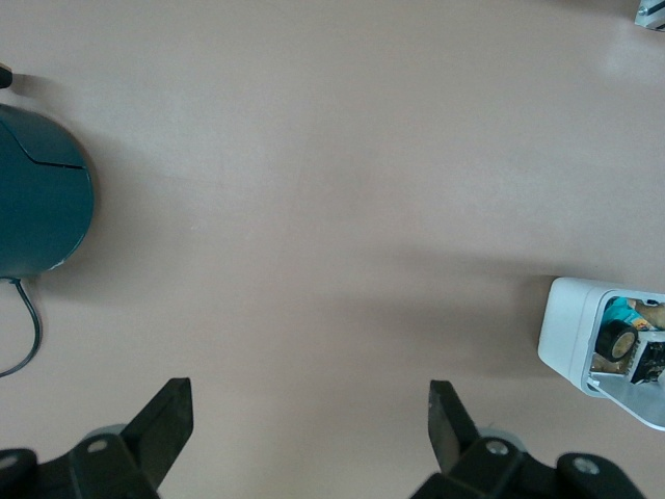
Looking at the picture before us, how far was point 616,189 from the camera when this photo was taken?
0.623 m

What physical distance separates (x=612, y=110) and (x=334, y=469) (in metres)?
0.712

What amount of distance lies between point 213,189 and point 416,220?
0.991 feet

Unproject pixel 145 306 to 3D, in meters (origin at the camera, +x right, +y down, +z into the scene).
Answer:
(-0.283, 0.078, 0.597)

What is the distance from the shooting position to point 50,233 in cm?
48.2

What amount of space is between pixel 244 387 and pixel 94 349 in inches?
9.12

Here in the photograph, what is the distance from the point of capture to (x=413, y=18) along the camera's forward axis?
0.569 metres

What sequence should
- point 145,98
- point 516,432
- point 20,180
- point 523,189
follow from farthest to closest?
point 516,432
point 523,189
point 145,98
point 20,180

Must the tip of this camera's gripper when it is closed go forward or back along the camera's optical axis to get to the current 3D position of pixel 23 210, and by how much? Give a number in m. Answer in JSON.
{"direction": "forward", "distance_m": 0.261}

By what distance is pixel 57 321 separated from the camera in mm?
590

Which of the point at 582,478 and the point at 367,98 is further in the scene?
the point at 367,98

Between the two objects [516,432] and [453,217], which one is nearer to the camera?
[453,217]

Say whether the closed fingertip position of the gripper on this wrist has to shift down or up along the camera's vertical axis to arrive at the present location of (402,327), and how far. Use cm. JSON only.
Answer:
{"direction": "down", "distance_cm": 5.3}

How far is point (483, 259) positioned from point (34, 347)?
2.256ft

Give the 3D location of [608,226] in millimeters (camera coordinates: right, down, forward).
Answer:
(430, -44, 629)

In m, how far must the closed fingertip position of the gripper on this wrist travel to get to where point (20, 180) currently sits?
0.436

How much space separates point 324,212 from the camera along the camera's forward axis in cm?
59.6

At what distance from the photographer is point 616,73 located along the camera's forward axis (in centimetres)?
60.1

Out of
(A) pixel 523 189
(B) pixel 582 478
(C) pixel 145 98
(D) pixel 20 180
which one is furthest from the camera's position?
(A) pixel 523 189

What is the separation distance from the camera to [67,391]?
0.605m

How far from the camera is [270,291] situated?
0.607 meters

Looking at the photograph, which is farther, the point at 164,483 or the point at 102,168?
the point at 164,483

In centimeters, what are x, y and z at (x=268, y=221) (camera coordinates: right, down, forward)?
(-9.9, -4.7, 59.3)

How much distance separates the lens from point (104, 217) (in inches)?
22.67

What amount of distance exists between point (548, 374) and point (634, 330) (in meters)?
0.179

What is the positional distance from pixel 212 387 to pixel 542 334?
52.6 cm

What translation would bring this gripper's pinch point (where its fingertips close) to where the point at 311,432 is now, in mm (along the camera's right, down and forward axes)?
(-29, 224, 478)
